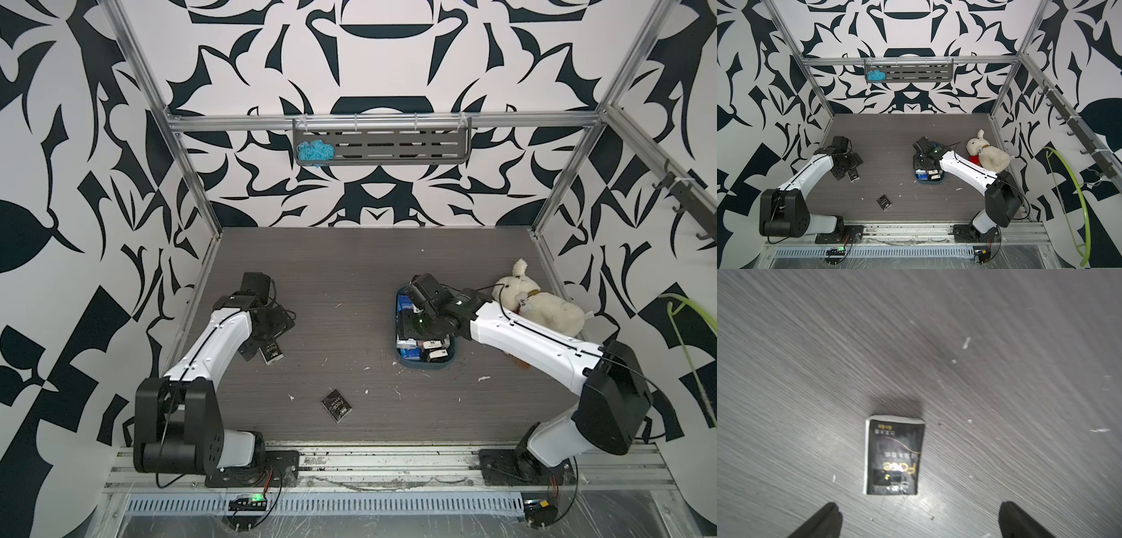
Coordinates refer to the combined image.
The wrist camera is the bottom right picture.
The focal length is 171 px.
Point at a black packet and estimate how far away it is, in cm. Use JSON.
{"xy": [894, 456], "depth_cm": 13.8}
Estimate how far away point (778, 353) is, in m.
0.129
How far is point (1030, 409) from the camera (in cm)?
17.3
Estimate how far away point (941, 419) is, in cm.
16.1
